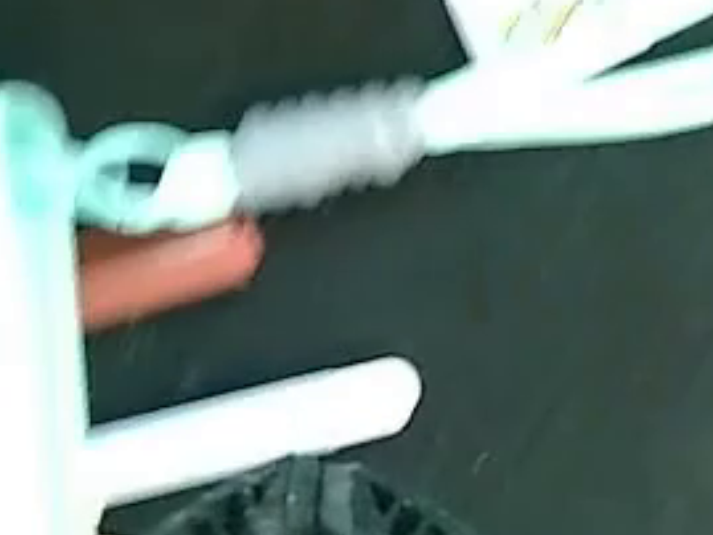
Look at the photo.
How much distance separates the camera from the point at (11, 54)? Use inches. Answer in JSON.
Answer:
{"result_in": 9.0}
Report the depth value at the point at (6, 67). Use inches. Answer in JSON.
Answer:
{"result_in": 9.0}
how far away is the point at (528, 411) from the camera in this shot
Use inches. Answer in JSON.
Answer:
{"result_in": 8.9}
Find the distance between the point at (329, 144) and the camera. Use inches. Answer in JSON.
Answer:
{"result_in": 8.4}
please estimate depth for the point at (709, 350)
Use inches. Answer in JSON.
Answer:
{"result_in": 8.8}
